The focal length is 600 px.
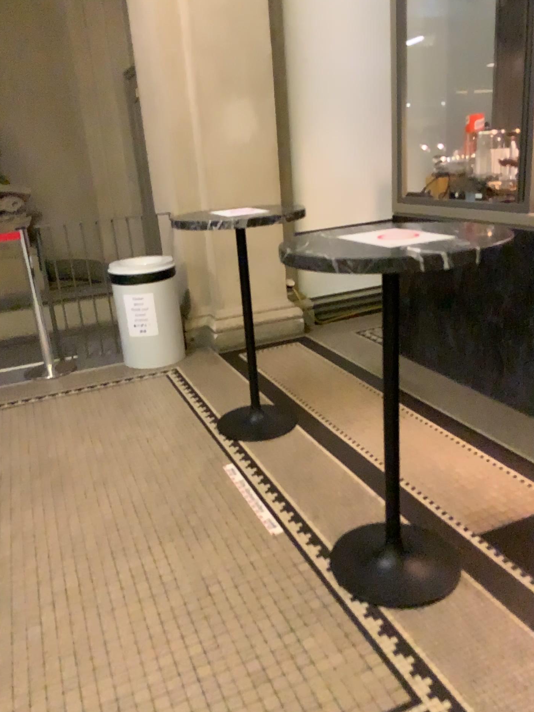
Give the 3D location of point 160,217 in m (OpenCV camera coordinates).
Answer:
(-0.86, -1.12, 4.82)

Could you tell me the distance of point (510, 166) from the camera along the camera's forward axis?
3393 millimetres

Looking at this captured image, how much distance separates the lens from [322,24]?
14.4ft

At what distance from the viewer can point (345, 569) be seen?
2.02m

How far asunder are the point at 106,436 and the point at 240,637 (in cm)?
165

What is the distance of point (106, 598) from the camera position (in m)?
2.01

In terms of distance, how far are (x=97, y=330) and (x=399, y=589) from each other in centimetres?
325

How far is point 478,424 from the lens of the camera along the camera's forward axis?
2981mm

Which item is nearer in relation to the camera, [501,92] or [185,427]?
[185,427]

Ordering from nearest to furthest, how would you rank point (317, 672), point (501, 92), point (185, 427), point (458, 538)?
1. point (317, 672)
2. point (458, 538)
3. point (185, 427)
4. point (501, 92)

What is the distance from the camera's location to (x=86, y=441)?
3.15 meters

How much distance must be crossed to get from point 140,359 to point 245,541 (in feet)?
7.12

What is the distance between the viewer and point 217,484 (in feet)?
8.63

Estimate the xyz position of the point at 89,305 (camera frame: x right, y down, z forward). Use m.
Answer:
(-1.32, -0.38, 4.45)

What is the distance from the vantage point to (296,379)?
3.73 meters

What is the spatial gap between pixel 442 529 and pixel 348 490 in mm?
439

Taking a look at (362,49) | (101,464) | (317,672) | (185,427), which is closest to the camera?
(317,672)

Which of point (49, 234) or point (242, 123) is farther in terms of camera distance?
point (49, 234)

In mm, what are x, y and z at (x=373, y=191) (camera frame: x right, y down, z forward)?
(892, -1374, 4973)

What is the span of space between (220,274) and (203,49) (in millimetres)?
1497

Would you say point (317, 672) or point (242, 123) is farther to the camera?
point (242, 123)

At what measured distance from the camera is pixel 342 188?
4.84m

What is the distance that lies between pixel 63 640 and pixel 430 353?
265 cm
